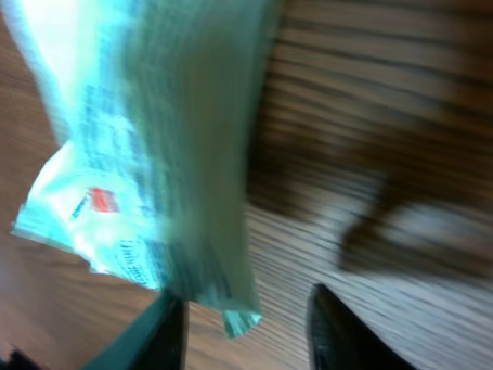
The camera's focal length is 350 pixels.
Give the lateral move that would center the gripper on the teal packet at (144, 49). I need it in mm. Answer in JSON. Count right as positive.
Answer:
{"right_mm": -18}
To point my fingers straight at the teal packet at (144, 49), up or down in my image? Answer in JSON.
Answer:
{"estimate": "up"}
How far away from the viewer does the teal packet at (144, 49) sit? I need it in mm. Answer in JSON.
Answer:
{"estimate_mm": 64}
